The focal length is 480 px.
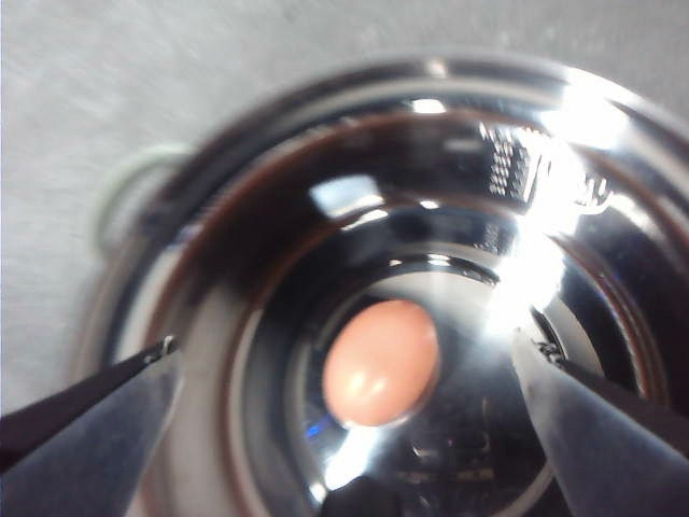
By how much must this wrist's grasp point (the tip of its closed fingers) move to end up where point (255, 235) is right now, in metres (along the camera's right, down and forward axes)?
(-0.042, -0.035, 0.074)

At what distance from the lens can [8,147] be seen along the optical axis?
0.415m

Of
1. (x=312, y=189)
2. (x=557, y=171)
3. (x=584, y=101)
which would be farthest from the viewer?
(x=312, y=189)

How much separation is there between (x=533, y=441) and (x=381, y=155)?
5.89 inches

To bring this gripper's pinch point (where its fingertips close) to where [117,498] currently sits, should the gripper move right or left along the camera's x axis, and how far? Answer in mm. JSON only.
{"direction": "left", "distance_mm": 48}

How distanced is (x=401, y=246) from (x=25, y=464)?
0.189 m

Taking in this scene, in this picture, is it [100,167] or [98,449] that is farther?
[100,167]

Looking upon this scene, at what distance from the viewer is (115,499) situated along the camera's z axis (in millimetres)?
99

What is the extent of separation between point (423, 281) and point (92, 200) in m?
0.270

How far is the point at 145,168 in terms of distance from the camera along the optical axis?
21.8 cm

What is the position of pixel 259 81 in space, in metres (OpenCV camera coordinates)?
(-0.074, -0.139, 0.386)

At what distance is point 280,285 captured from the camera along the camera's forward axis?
228mm

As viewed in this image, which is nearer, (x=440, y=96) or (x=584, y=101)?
(x=584, y=101)

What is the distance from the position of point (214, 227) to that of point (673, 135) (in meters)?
0.163

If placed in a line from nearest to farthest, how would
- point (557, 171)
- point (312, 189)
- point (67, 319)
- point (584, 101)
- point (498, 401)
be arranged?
point (584, 101)
point (557, 171)
point (312, 189)
point (498, 401)
point (67, 319)

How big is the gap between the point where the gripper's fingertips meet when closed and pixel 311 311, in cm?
11.1

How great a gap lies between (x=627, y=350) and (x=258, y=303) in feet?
0.522

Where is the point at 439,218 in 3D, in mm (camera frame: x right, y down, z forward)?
(41, -19, 232)

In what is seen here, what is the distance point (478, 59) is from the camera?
17.8 centimetres

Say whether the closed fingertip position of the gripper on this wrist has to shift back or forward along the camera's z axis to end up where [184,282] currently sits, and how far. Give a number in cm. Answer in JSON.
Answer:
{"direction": "forward", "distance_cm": 5.7}

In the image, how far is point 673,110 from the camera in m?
0.305

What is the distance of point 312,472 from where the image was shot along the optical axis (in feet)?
0.794

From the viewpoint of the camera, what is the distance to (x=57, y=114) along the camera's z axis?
0.417 metres

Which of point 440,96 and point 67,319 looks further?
point 67,319

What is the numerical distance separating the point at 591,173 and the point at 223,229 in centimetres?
14.0

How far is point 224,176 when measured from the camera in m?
0.188

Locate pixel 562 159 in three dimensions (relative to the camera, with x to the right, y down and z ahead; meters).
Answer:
(0.076, -0.035, 0.177)
